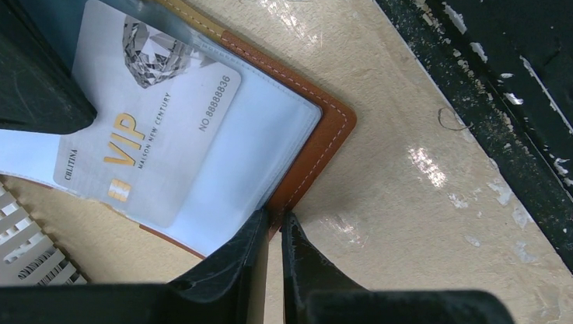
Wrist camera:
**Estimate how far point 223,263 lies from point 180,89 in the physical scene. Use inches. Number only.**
2.7

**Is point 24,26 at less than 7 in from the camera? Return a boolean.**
True

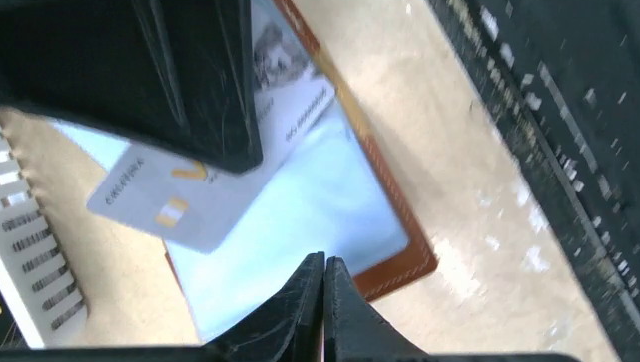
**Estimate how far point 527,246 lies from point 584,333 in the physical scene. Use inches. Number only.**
2.0

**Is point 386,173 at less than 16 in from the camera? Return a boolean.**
True

